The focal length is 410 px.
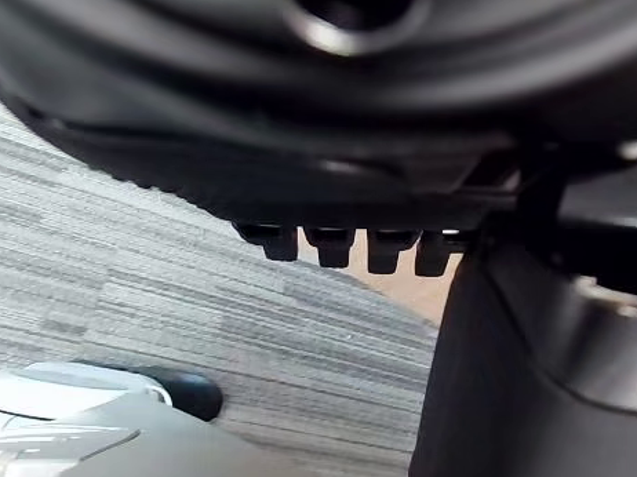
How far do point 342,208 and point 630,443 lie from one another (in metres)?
0.055

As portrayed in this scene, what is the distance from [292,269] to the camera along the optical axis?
0.662 meters

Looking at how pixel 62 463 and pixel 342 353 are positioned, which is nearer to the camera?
pixel 62 463

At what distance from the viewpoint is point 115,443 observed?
0.405ft

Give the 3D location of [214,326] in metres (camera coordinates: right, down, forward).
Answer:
(-0.151, 0.128, 0.606)

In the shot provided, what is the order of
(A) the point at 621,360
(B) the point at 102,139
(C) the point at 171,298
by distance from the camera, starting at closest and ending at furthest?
(A) the point at 621,360
(B) the point at 102,139
(C) the point at 171,298

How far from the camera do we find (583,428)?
3.7 centimetres

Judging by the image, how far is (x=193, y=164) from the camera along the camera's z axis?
6.0 centimetres

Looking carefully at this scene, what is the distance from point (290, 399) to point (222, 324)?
0.149 metres

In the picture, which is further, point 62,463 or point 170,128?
point 62,463

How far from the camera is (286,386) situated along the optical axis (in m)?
0.602

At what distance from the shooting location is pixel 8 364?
53.4 centimetres

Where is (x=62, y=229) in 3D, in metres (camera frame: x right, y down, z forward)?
(-0.339, -0.008, 0.600)

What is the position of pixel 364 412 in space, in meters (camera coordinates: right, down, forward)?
(0.071, 0.274, 0.617)

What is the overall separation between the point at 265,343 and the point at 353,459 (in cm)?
22.4

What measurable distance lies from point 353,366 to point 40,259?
45.1 cm

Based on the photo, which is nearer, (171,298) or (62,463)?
(62,463)

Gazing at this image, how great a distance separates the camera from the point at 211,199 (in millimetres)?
75

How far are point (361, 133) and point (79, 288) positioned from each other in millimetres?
626

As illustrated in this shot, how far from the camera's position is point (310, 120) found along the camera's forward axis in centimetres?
4.8

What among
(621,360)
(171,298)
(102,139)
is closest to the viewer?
(621,360)

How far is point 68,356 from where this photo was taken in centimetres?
55.2

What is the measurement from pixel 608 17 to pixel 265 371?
614 millimetres
